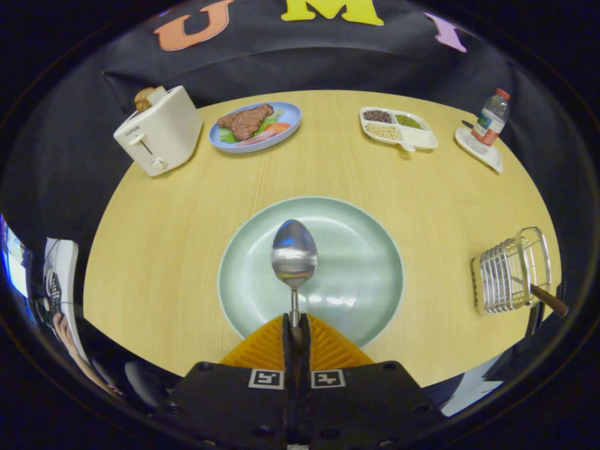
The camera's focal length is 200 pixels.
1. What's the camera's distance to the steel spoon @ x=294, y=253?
16.3 cm
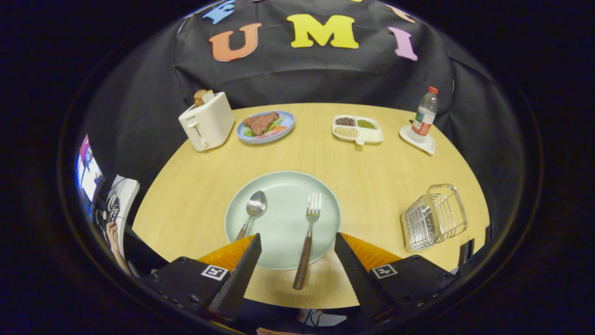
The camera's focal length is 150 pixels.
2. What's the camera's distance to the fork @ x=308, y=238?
21.3 cm
